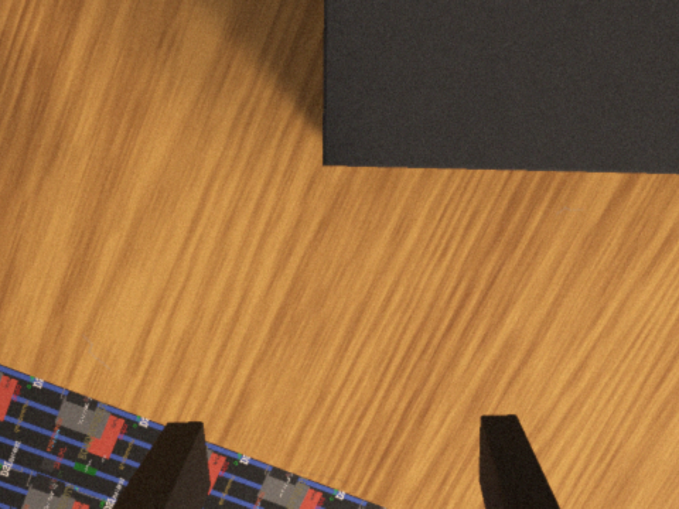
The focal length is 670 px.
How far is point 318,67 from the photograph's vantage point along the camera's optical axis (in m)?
0.182

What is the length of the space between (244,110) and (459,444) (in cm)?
12.2

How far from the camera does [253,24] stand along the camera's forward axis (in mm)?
179

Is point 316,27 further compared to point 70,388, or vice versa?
point 70,388

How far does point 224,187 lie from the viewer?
191mm

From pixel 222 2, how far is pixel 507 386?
0.139 m

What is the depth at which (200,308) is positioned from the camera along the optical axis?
0.201 metres

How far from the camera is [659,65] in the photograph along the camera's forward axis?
14.4 centimetres

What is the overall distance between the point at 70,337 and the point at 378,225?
97 millimetres

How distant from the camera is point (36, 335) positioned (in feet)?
0.666

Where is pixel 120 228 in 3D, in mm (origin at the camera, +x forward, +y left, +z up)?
(194, 62, 7)

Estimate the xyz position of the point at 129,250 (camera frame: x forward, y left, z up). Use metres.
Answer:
(0.196, 0.060, 0.001)

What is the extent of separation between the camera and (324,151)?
0.150 meters

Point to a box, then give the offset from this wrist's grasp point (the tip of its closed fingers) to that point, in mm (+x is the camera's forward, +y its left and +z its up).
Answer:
(580, 85), offset (0, -52, 80)

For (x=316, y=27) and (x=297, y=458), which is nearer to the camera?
(x=316, y=27)

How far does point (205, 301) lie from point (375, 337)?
5.1 cm

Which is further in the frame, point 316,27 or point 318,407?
point 318,407

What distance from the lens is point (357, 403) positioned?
0.209 metres
